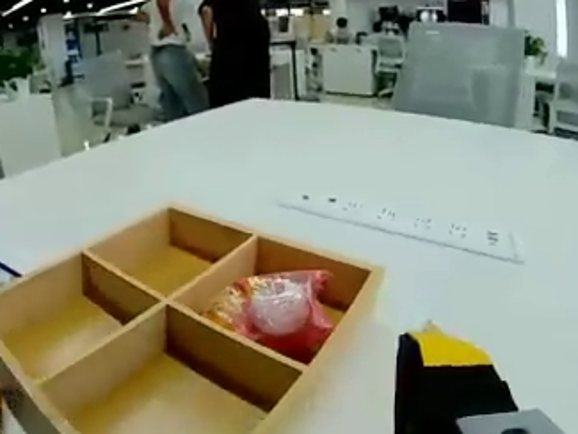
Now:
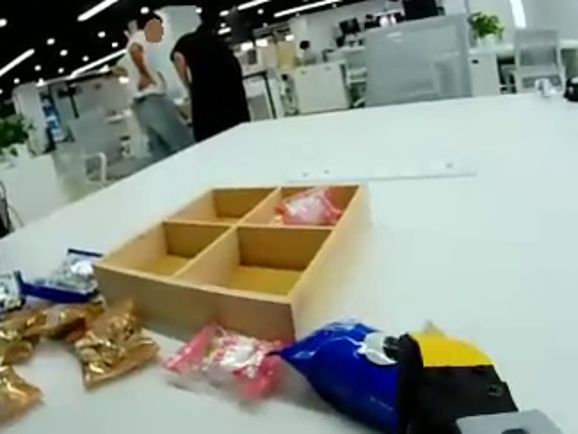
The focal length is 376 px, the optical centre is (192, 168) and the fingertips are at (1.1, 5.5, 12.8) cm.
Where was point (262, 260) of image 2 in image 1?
[198, 357]
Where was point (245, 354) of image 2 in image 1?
out of view
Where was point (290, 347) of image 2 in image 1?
out of view
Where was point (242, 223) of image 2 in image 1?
[178, 300]
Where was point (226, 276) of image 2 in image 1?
[133, 371]
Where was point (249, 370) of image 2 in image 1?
out of view
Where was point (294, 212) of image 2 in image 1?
[261, 308]
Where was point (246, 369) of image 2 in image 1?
out of view
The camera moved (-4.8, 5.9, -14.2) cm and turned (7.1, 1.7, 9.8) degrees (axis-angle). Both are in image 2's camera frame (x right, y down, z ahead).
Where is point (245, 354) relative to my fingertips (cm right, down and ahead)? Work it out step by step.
In image 1: out of view, so can't triangulate
Depth by eye ≈ 21.0 cm
Right of the camera ≈ 3.2 cm
Down from the camera ≈ 11.5 cm
From the fingertips = (right, down, depth) - fingertips = (3.2, 11.5, 21.0) - (1.1, 5.5, 12.8) = (2.1, 6.0, 8.2) cm
Would closing now pinch that exact spot? no
